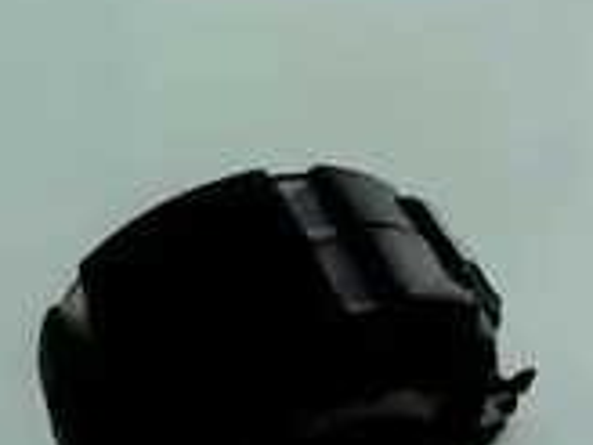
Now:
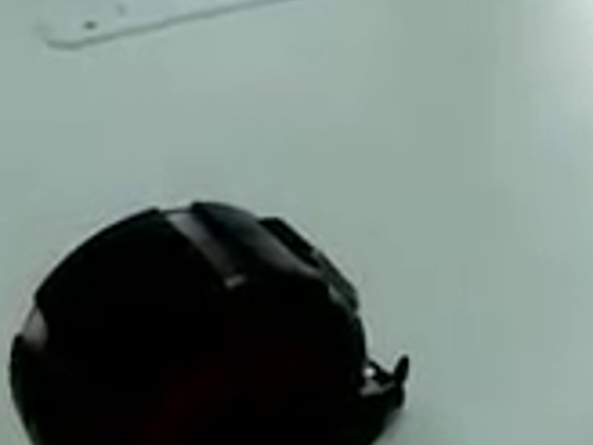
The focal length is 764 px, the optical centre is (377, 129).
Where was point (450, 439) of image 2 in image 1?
out of view
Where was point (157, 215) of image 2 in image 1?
[266, 180]
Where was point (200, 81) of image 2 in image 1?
out of view
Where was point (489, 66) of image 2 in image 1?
out of view
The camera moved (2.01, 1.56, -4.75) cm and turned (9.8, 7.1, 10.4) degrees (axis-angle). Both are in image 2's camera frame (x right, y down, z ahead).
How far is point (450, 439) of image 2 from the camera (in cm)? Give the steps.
Match in image 1: out of view, so can't triangulate
Estimated depth ≈ 22.6 cm
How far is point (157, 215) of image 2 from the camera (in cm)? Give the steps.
Match in image 1: (266, 180)
Lens distortion: too large to triangulate
Estimated depth ≈ 17.2 cm
